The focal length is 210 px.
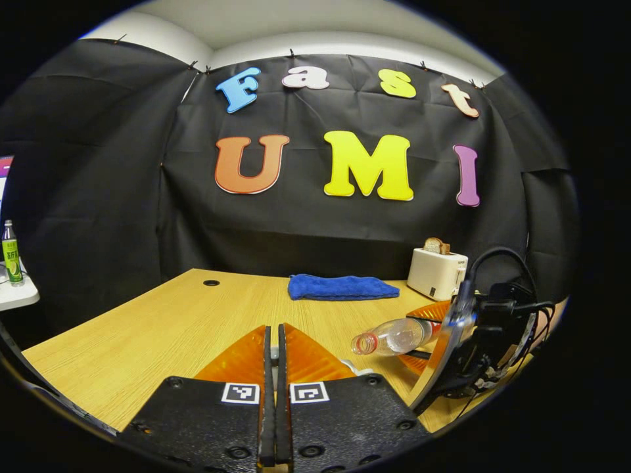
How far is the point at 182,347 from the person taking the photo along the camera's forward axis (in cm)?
23.2

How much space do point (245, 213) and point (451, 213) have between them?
2.721 feet

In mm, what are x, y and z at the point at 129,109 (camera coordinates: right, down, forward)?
(-701, -607, 414)

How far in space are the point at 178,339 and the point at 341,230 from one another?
0.613 metres

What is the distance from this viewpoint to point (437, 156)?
71.9 centimetres

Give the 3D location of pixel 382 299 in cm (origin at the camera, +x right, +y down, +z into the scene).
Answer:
(20.6, 20.7, 57.1)

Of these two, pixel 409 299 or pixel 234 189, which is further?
pixel 234 189

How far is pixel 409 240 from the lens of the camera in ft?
2.405

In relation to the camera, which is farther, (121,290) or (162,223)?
(162,223)

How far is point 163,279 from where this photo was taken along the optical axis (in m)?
0.706

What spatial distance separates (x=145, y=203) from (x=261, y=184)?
1.614ft

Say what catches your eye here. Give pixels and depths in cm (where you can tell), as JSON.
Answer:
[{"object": "green bottle", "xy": [12, 253]}, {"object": "white toaster", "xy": [437, 272], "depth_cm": 55.1}, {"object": "folded blue cloth", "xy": [342, 287], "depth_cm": 58.2}]

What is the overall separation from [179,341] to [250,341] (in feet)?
0.810

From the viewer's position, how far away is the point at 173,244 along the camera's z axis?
731 millimetres

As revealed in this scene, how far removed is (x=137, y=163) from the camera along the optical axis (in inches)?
21.44

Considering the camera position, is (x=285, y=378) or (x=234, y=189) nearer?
(x=285, y=378)

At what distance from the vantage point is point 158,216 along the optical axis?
0.689m

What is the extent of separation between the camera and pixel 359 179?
0.730m
